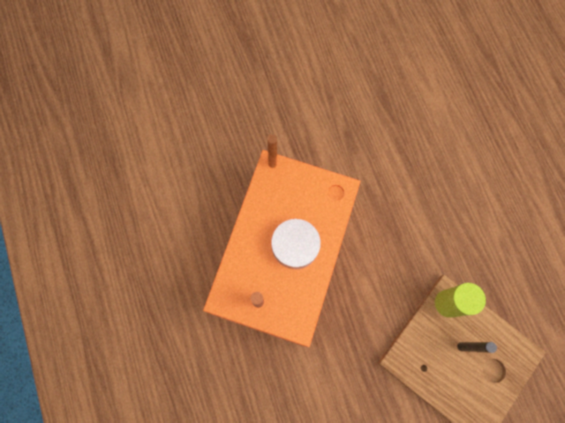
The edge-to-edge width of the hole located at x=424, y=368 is 0.6 cm.
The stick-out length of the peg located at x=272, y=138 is 5.1 cm.
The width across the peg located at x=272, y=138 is 0.7 cm.
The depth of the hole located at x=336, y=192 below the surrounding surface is 0.3 cm.
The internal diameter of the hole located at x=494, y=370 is 1.9 cm.
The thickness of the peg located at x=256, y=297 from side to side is 0.9 cm.
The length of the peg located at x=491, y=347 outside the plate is 5.9 cm.
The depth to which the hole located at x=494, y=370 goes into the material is 0.7 cm.
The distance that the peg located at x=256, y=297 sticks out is 3.4 cm.
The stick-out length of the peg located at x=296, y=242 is 1.5 cm.
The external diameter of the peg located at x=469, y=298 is 2.4 cm.
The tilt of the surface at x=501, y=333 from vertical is 90 deg.
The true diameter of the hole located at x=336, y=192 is 1.3 cm.
